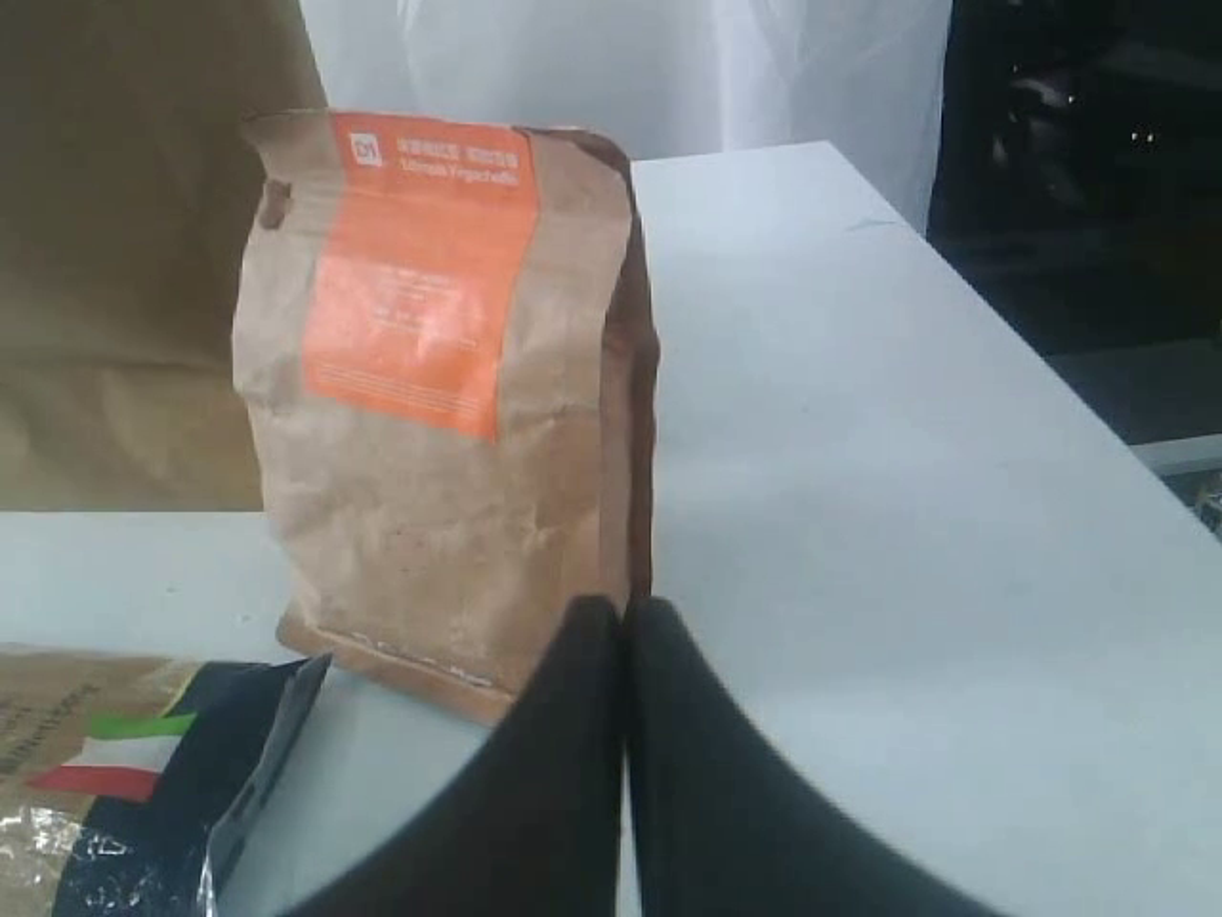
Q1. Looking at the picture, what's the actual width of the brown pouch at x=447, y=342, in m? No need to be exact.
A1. Around 0.13 m across.

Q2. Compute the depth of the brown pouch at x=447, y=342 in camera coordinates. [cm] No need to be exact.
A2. The depth is 26 cm.

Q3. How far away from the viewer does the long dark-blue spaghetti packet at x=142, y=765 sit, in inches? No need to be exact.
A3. Maybe 12 in.

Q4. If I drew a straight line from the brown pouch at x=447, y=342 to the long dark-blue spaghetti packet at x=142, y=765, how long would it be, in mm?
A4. roughly 167 mm

